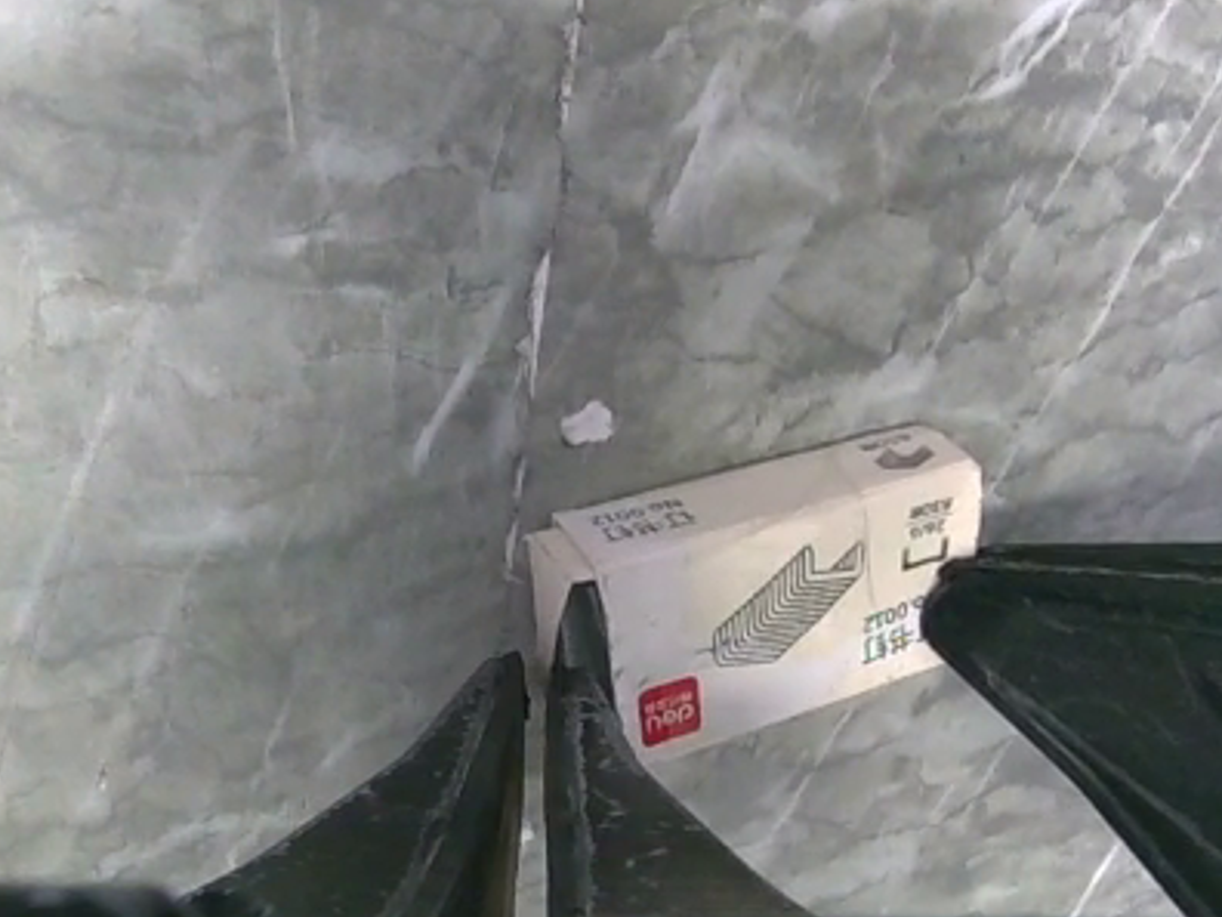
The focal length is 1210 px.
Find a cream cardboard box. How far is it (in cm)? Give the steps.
Location: (760, 585)
Opposite edges: (734, 472), (795, 714)
Apparent size = √((795 − 734)² + (714 − 472)²) = 250 px
True size ≈ 3.4 cm
Distance = focal length × true size / apparent size = 1210 × 3.4 / 250 = 16.5 cm
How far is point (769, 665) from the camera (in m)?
0.158
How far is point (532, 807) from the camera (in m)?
0.096
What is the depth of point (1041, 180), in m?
0.163
